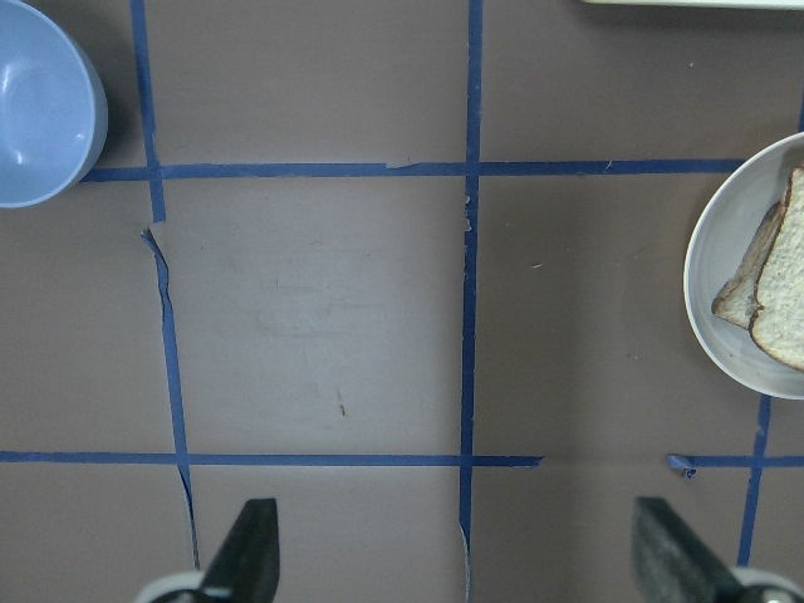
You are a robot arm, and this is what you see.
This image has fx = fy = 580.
(1) Of the two sideways gaps around the plate at (730, 220), is the gap to the left border the smaller one?
A: no B: yes
Solution: A
(2) On which side should I place a label so it stays clear of the plate at (730, 220), left or right?
A: left B: right
Solution: A
